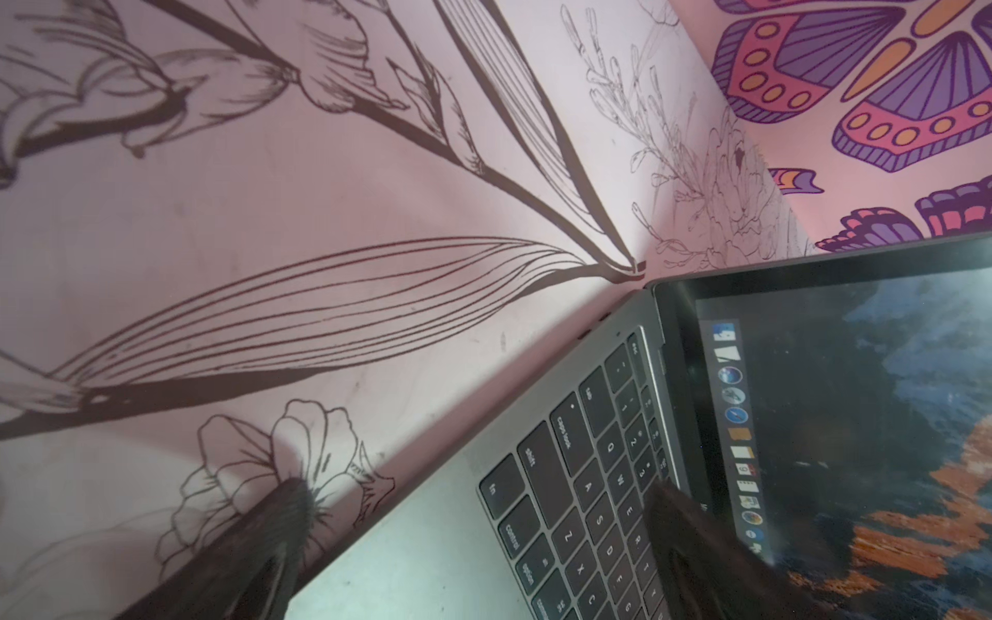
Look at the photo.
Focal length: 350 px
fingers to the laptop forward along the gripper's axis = 62 mm
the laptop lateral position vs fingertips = right by 140 mm
